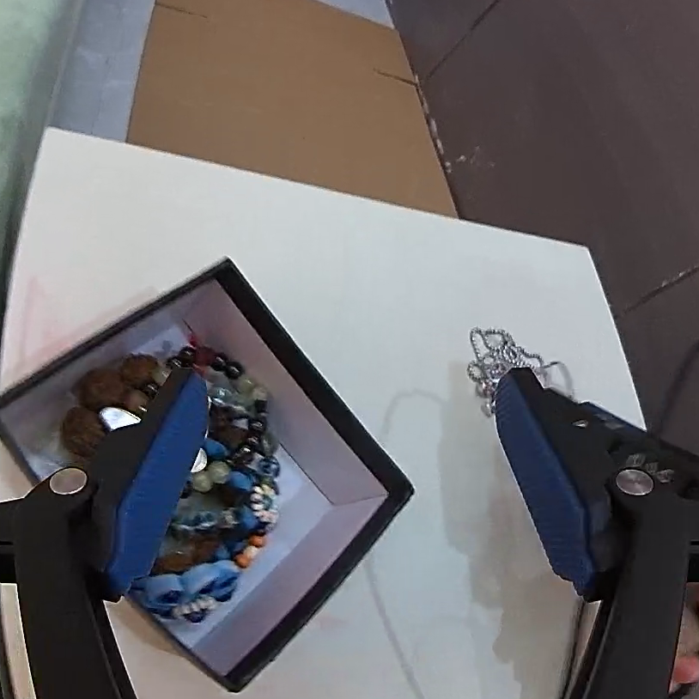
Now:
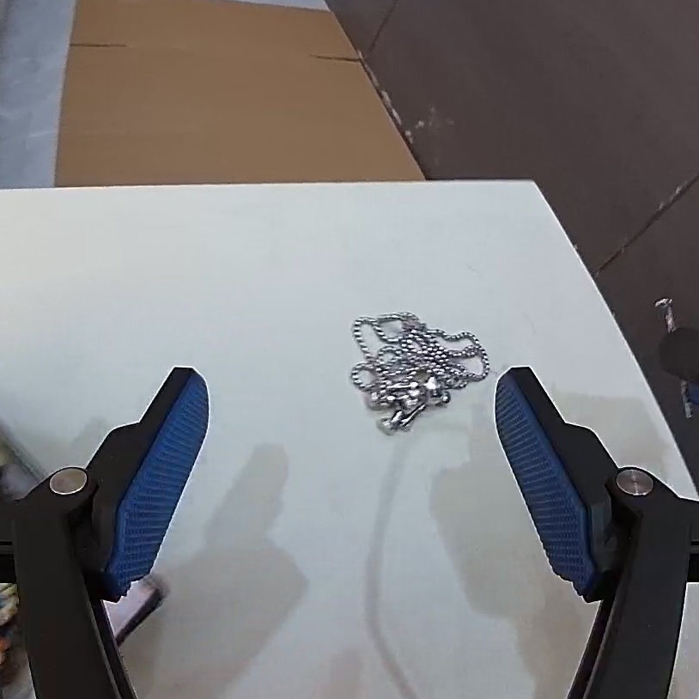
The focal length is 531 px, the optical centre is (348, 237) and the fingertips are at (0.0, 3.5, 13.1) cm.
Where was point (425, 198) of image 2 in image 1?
[485, 241]
